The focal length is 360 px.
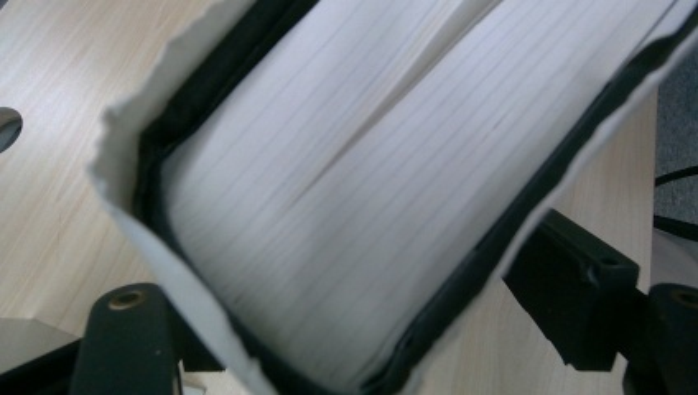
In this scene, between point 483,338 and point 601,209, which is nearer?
point 483,338

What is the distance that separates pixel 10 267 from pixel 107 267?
2.91 inches

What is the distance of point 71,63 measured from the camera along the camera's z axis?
324mm

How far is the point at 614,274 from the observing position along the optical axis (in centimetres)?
6.3

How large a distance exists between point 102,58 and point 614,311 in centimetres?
40.5

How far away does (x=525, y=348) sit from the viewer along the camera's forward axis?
0.727 feet

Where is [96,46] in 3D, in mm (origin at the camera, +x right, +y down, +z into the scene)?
(-235, -140, 329)

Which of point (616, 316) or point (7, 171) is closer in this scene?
point (616, 316)

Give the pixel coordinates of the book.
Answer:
(354, 190)

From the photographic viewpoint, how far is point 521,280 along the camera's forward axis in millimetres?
83

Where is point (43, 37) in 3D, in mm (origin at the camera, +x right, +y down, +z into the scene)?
(-290, -153, 337)

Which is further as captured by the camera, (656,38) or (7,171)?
(7,171)

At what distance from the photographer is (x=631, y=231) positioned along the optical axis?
245mm

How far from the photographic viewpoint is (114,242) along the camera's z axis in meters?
0.261

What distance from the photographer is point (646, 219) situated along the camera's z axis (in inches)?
9.79

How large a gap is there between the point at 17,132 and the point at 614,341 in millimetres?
428

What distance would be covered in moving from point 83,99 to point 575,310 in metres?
0.381

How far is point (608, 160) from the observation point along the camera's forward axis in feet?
0.868
